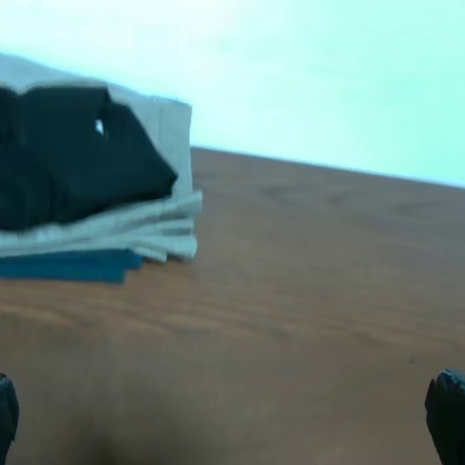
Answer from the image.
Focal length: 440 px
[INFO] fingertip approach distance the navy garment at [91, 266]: 26.1 cm
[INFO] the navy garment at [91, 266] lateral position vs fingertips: left 11.6 cm
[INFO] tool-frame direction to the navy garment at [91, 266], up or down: down
